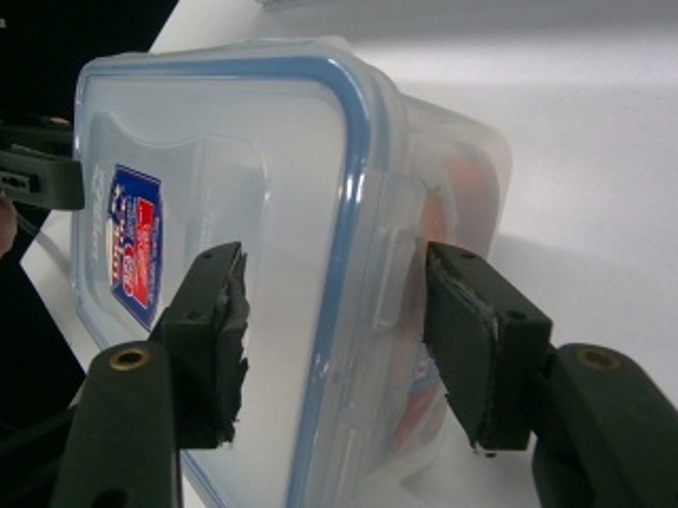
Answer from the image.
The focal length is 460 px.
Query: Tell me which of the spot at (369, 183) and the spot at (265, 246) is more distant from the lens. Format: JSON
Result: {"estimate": "spot at (265, 246)"}
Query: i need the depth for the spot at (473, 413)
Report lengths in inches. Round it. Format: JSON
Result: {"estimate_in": 3}
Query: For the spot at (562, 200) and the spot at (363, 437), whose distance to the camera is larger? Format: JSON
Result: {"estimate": "spot at (562, 200)"}
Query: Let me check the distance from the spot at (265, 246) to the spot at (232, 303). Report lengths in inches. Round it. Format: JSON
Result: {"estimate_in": 1}
